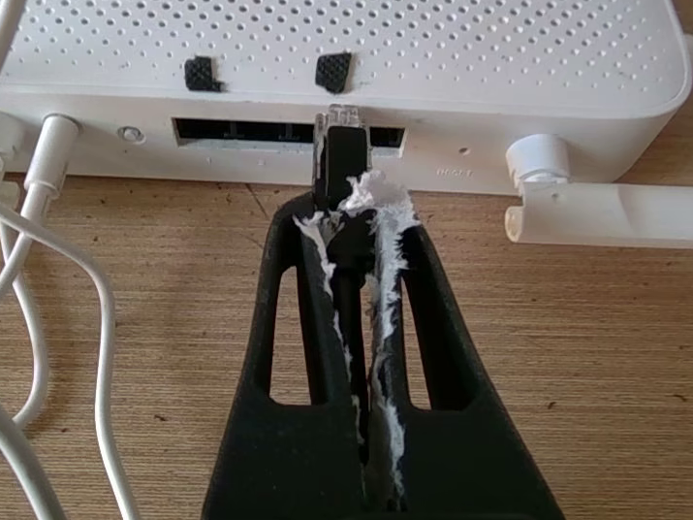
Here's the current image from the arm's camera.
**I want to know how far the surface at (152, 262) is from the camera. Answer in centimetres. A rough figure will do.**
16cm

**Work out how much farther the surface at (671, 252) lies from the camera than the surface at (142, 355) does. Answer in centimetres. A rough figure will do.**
3cm

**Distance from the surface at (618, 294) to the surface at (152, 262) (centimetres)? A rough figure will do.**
12cm

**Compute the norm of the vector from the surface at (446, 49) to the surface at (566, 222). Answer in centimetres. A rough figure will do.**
5cm

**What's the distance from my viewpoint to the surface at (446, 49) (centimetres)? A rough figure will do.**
15cm

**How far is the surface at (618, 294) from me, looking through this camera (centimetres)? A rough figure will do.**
17cm

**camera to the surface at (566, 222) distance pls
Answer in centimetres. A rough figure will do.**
14cm

